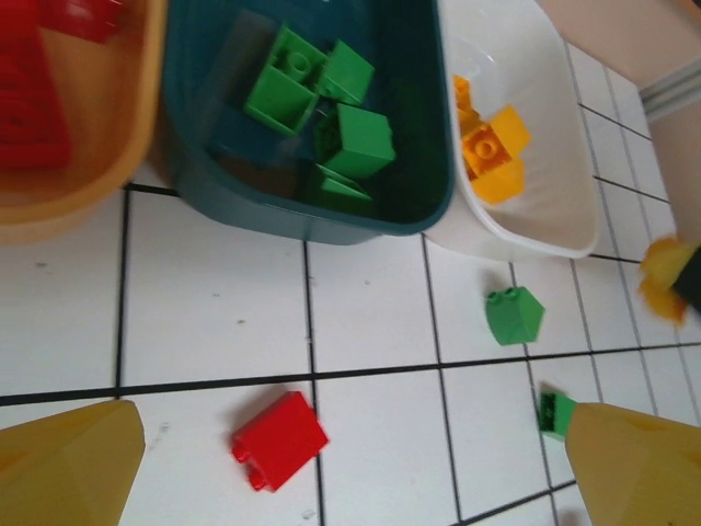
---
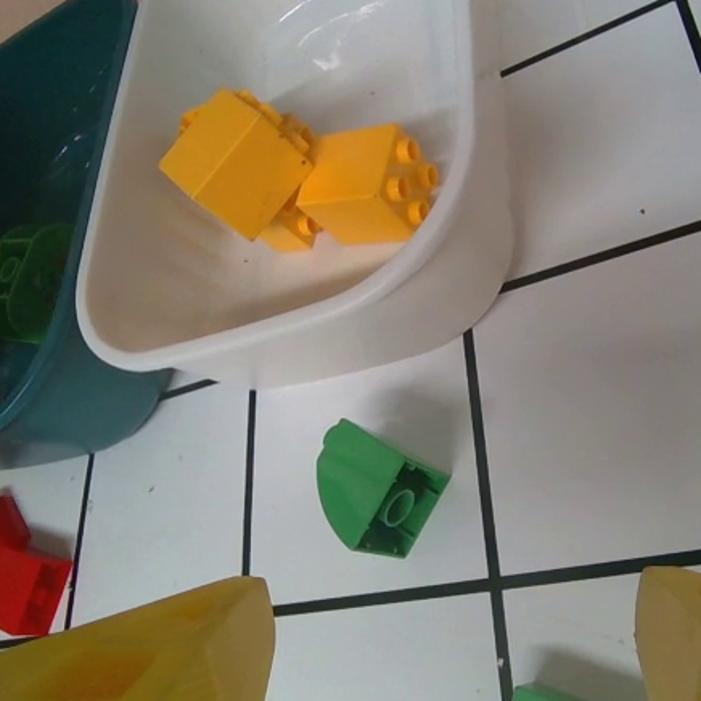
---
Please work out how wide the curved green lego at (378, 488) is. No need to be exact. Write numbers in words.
four centimetres
